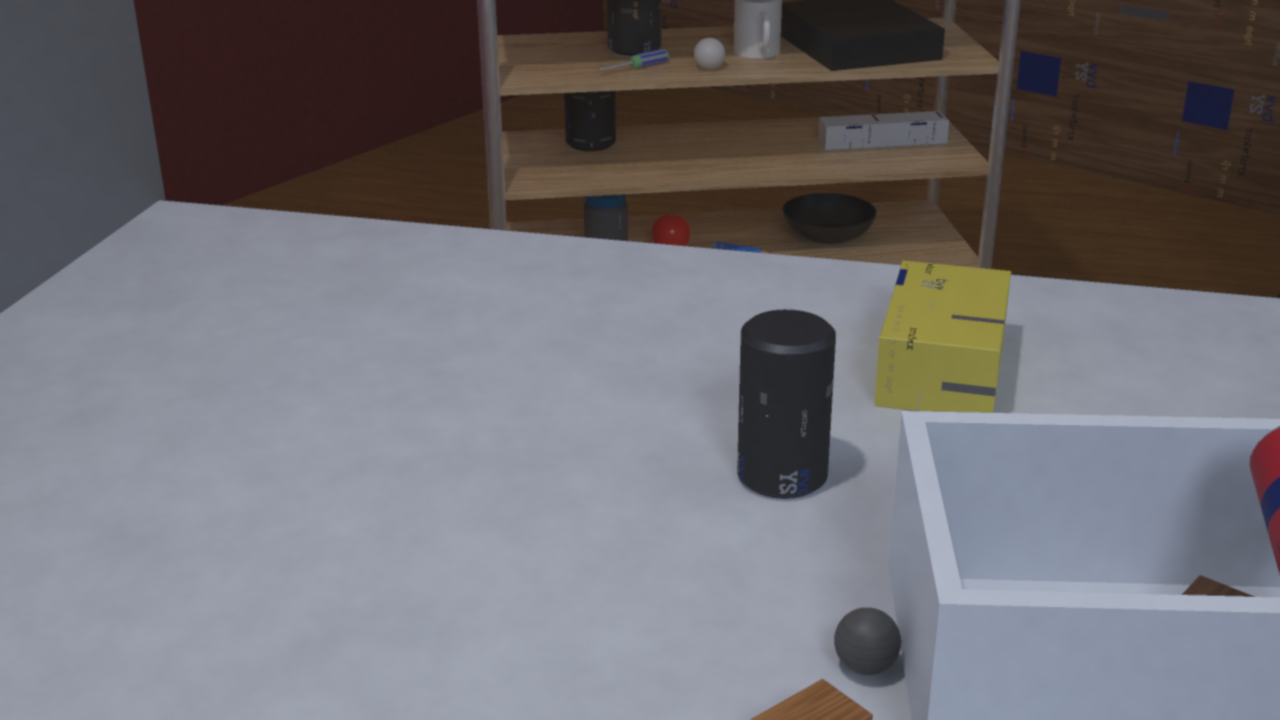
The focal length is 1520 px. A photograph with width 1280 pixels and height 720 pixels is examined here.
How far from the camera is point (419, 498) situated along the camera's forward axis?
3.574 ft

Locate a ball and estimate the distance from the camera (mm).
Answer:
[867, 641], 890 mm

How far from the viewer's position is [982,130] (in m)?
3.552

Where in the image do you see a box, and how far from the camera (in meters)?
[942,339], 1.171 meters

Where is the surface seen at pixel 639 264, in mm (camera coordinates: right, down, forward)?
(0, -91, 1452)

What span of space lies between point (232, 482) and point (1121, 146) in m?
2.683

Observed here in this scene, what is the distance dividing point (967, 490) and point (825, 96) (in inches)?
115.39

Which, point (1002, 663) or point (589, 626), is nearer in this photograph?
point (1002, 663)

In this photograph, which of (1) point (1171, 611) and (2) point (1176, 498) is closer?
(1) point (1171, 611)

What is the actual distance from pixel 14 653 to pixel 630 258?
706 millimetres

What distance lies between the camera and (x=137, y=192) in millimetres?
1567

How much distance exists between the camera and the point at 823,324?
1.058m

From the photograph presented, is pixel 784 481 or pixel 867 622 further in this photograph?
pixel 784 481

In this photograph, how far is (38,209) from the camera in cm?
140.6

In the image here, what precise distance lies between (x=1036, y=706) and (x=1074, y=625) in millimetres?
55

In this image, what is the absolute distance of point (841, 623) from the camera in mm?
906

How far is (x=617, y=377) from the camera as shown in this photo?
1.250 metres

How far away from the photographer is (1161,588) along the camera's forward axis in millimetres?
982

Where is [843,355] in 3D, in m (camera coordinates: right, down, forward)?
(0.171, -0.004, 1.282)
